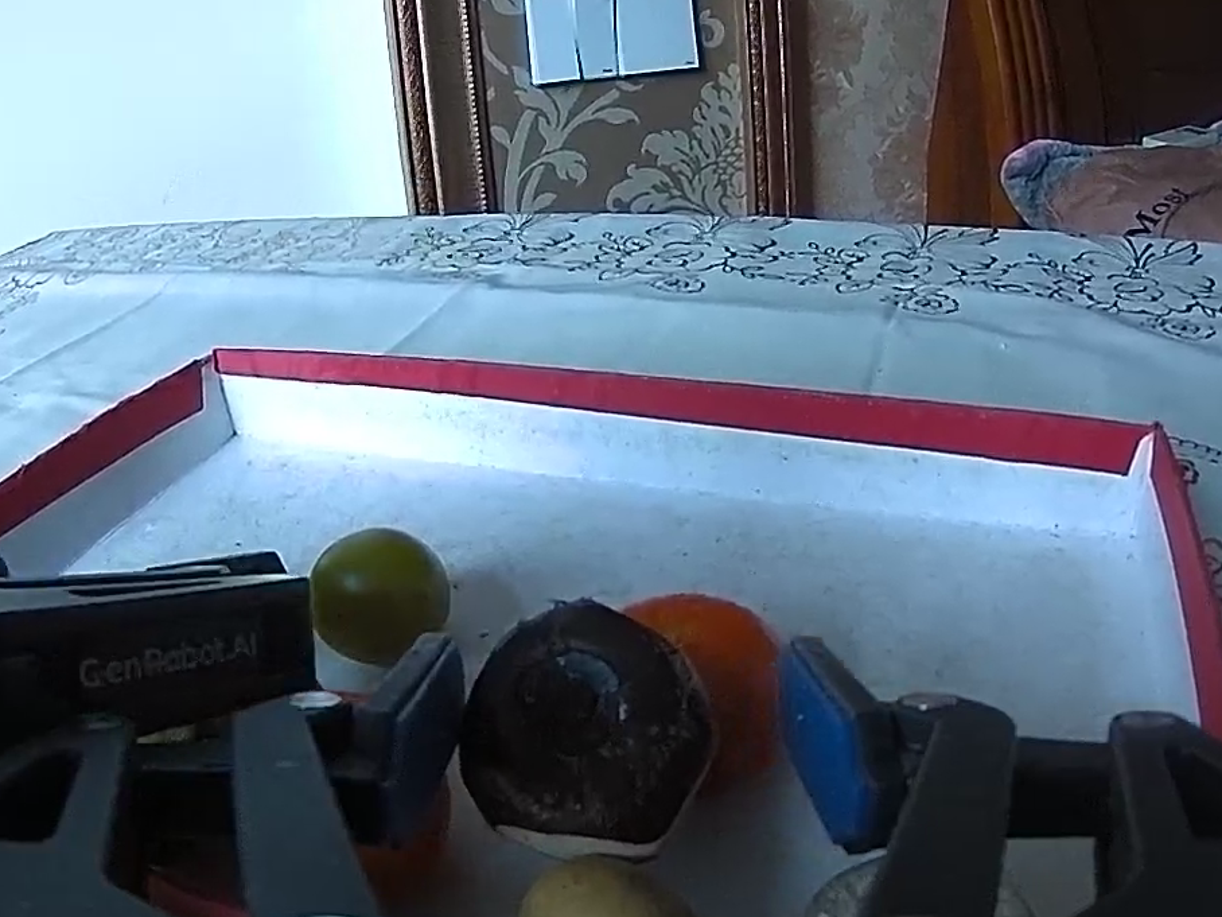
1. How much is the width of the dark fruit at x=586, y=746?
About 33 mm.
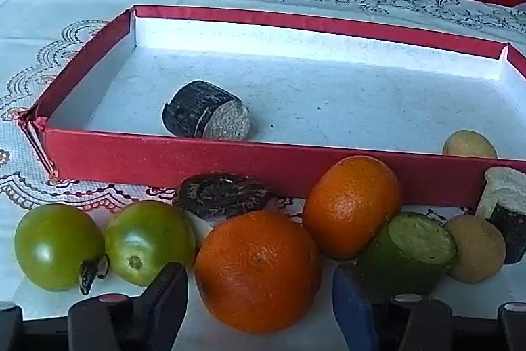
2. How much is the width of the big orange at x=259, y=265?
About 40 mm.
